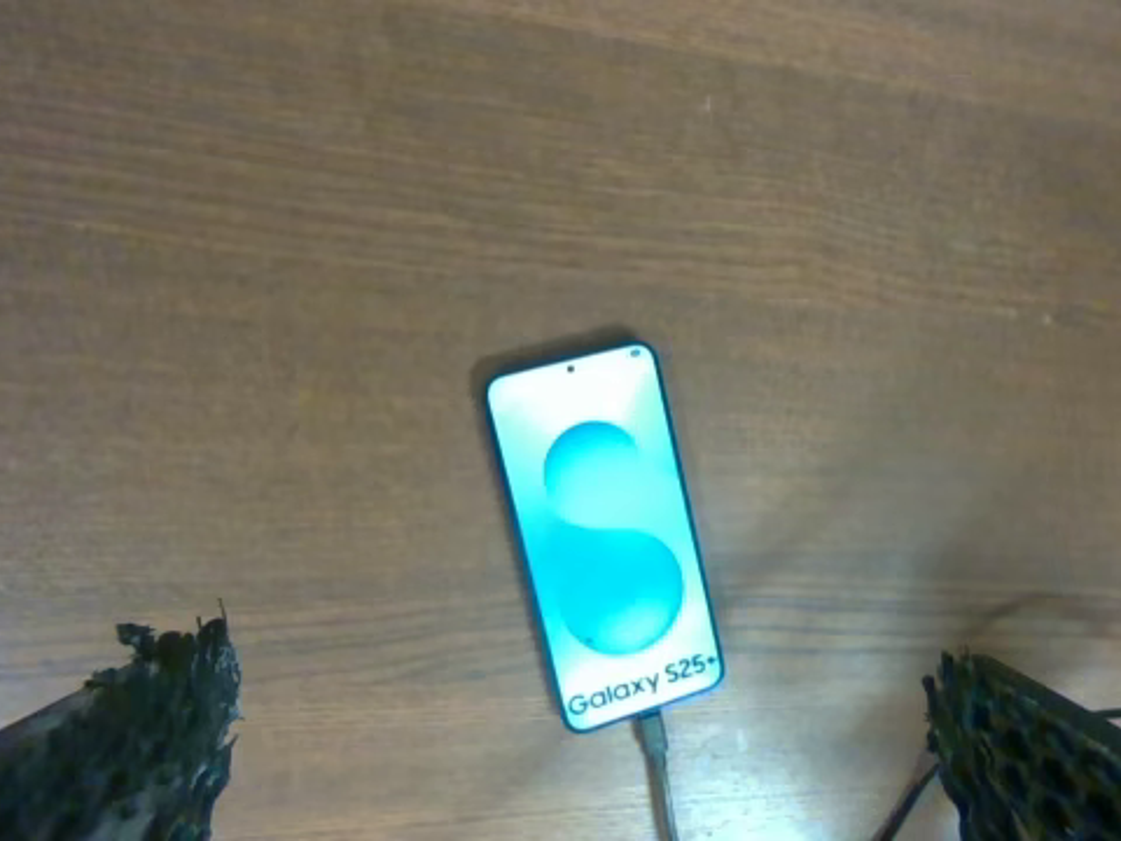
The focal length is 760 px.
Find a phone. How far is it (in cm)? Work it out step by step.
Pixel: (580, 412)
Edge pixels: (565, 357), (646, 708)
Size in the image = sqrt((646 - 565)^2 + (708 - 357)^2) = 360 px
Actual size: about 15.6 cm
Distance = focal length * actual size / size in the image = 760 * 15.6 / 360 = 32.9 cm
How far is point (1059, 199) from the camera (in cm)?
38.8
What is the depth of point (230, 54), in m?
0.286
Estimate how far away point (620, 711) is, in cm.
32.8
